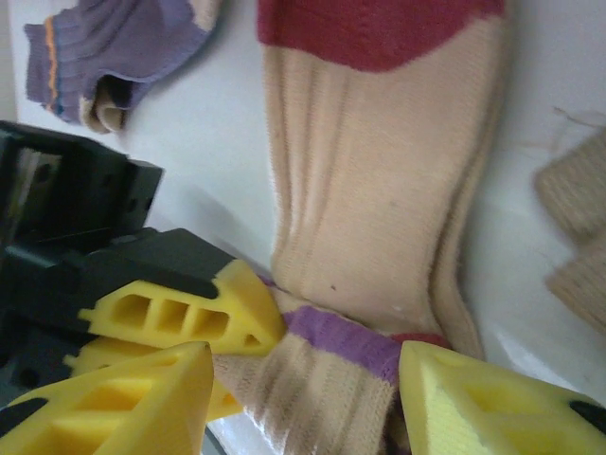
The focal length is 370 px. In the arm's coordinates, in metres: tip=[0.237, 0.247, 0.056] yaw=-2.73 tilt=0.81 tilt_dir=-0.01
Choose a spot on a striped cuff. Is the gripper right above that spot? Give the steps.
Striped cuff: at (337, 339)
Going straight down, the gripper lands at: (368, 328)
Error right in the picture ≈ -0.008 m
Error up in the picture ≈ -0.004 m
Picture right, in the arm's axes = (cos(yaw), sin(yaw)) = (cos(-2.73), sin(-2.73)) = (-0.916, -0.400)
Picture up, in the arm's axes = (-sin(yaw), cos(yaw)) = (0.400, -0.916)
Move = error right × picture right + error up × picture up = -0.008 × (-0.916, -0.400) + (-0.004) × (0.400, -0.916) = (0.006, 0.007) m
Target = tip + move = (0.237, 0.247) + (0.006, 0.007) = (0.243, 0.254) m
Length of the move = √(0.006² + 0.007²) = 0.009 m
Lined up (within 0.02 m)? 0.009 < 0.02, so yes
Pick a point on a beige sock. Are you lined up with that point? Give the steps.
Beige sock: at (379, 189)
Going straight down, the gripper lands at: (368, 328)
Error right in the picture ≈ -0.004 m
Error up in the picture ≈ 0.042 m
Picture right, in the arm's axes = (cos(yaw), sin(yaw)) = (cos(-2.73), sin(-2.73)) = (-0.916, -0.400)
Picture up, in the arm's axes = (-sin(yaw), cos(yaw)) = (0.400, -0.916)
Move = error right × picture right + error up × picture up = -0.004 × (-0.916, -0.400) + 0.042 × (0.400, -0.916) = (0.020, -0.037) m
Target = tip + move = (0.237, 0.247) + (0.020, -0.037) = (0.257, 0.210) m
Length of the move = √(0.020² + (-0.037)²) = 0.042 m
Lined up (within 0.02 m)? 0.042 ≥ 0.02, so no
